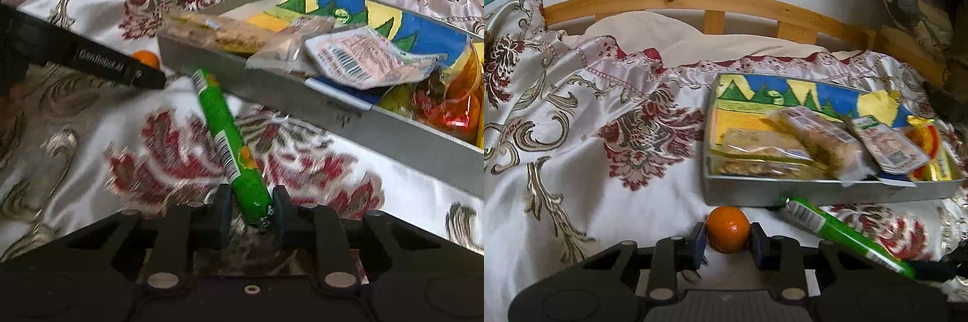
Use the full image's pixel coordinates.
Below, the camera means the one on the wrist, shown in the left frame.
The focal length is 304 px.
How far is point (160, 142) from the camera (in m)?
0.18
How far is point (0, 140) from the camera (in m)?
0.16
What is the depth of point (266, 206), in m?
0.14
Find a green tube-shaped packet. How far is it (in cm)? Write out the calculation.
Position in the image: (229, 141)
Edges: (217, 156), (244, 144)
Apparent size = sqrt((244 - 217)**2 + (156 - 144)**2) = 30 px
Real size ~ 1.7 cm
Distance from the camera = focal length * real size / apparent size = 304 * 1.7 / 30 = 17.2 cm
